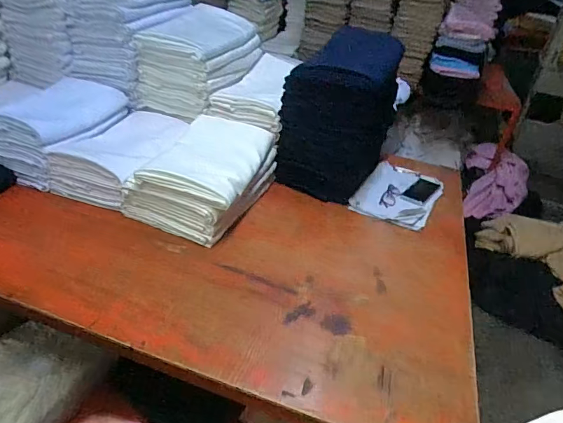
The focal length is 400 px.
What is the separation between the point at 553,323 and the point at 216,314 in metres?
1.936

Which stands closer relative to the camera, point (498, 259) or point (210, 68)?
point (210, 68)

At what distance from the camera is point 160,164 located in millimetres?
1105

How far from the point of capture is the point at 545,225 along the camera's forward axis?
2.352 metres

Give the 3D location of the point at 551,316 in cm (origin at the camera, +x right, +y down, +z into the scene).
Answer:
(136.3, 52.8, 203.3)

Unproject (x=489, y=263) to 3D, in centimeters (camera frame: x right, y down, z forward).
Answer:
(119.6, 30.0, 231.2)

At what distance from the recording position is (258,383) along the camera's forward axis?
2.283 ft

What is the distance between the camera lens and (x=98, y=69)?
1411mm

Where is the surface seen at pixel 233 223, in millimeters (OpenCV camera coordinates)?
(-134, 32, 1122)

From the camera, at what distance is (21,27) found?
1.397m

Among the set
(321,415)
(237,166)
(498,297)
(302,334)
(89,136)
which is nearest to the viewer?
(321,415)

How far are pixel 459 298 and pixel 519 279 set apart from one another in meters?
1.569

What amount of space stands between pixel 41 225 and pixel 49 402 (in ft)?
1.869

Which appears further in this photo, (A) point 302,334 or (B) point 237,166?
(B) point 237,166

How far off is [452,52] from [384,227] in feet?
5.751

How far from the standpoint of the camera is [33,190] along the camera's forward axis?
1.146 m

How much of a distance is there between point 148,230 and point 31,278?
0.277 meters

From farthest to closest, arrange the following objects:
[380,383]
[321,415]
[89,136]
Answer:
[89,136]
[380,383]
[321,415]

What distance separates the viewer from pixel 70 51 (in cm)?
141.0

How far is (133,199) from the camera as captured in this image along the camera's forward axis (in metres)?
1.039

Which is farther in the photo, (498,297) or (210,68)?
(498,297)

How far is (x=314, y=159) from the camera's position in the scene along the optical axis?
1236 mm

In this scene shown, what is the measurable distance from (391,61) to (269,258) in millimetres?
819
